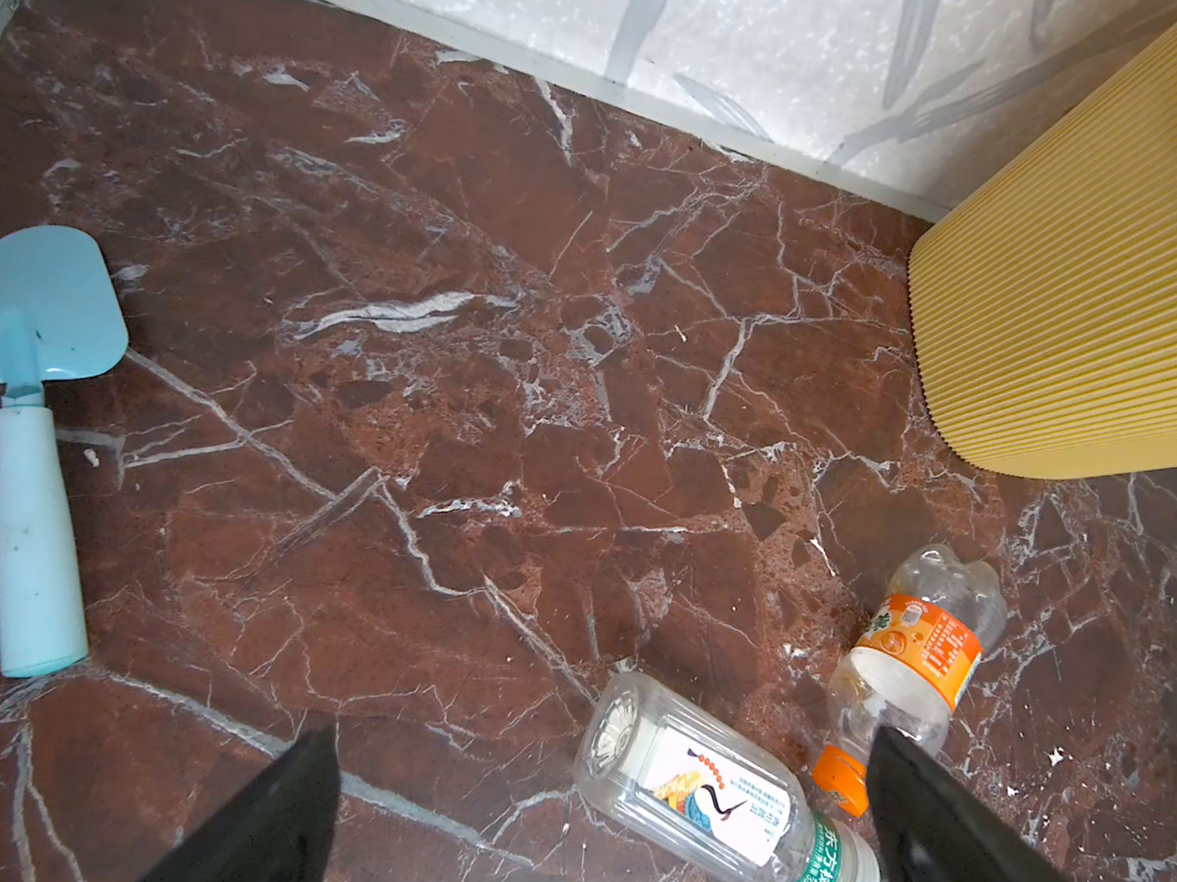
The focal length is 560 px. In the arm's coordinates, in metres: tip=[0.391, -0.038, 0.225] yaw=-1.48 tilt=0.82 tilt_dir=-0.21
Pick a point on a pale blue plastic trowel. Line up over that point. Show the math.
Pale blue plastic trowel: pixel (29, 326)
Where the gripper would land: (472, 679)
Gap right in the picture ≈ -0.201 m
Gap up in the picture ≈ 0.141 m
Picture right, in the arm's axes = (cos(yaw), sin(yaw)) = (cos(-1.48), sin(-1.48)) = (0.091, -0.996)
Picture up, in the arm's axes = (-sin(yaw), cos(yaw)) = (0.996, 0.091)
Move = gap right × picture right + gap up × picture up = -0.201 × (0.091, -0.996) + 0.141 × (0.996, 0.091) = (0.122, 0.213) m
New position = tip + move = (0.391, -0.038) + (0.122, 0.213) = (0.513, 0.175) m
Distance to move = √(0.122² + 0.213²) = 0.245 m
Lined up to begin with (within 0.02 m)? 0.245 ≥ 0.02, so no
